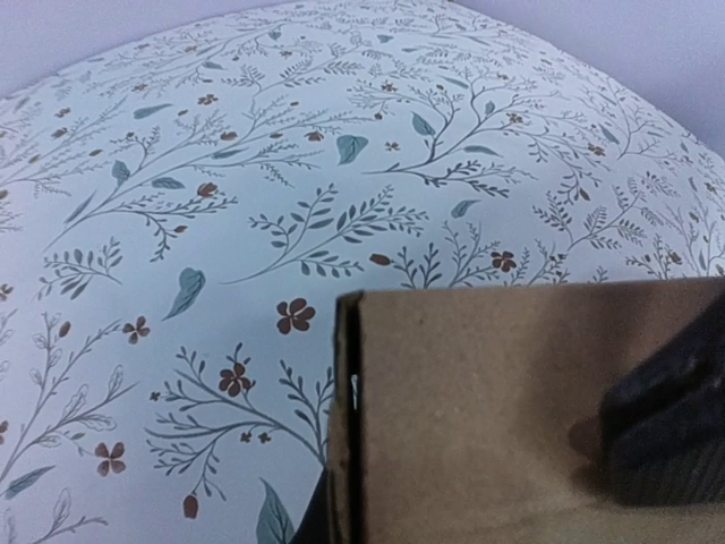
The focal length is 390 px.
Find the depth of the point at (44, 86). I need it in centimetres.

28.6

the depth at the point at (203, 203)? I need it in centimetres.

19.1

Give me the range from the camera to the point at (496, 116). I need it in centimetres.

27.9

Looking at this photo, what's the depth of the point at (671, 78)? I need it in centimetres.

37.9

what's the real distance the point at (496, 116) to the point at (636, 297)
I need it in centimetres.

26.2

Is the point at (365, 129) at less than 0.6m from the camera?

yes

